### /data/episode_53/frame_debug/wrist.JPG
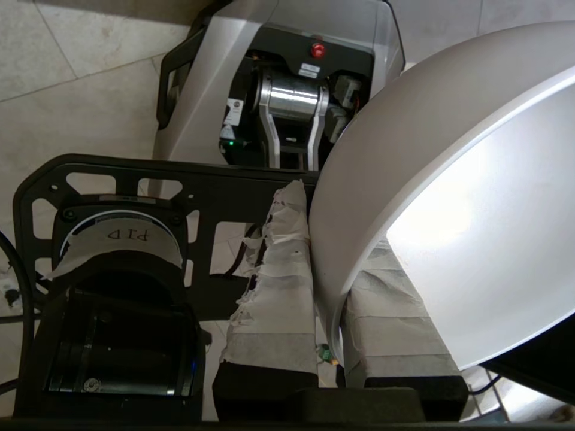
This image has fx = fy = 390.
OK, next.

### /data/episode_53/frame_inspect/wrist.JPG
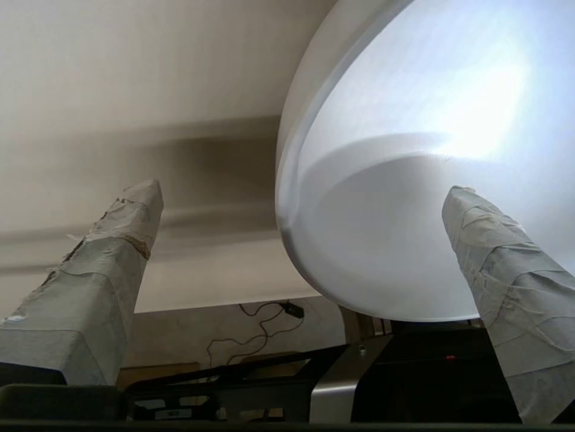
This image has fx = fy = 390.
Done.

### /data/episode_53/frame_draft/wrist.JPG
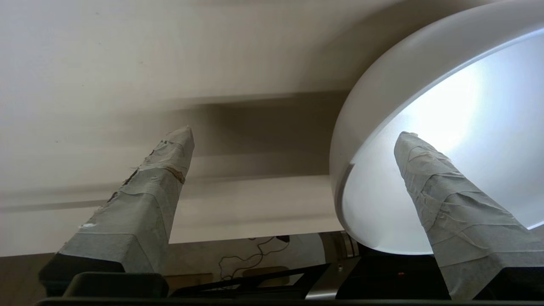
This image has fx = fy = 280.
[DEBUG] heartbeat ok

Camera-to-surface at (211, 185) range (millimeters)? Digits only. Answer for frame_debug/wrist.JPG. 331
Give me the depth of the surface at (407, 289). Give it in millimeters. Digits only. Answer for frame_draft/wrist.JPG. 448
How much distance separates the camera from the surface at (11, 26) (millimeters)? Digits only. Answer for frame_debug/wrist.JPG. 806
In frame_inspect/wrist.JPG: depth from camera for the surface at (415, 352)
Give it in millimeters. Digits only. 472
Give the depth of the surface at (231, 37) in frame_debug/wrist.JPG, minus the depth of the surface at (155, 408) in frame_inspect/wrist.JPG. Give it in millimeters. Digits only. 280
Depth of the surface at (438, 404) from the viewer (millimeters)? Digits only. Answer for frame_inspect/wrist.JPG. 429
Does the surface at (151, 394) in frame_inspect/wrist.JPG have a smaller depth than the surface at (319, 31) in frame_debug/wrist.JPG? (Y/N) Y
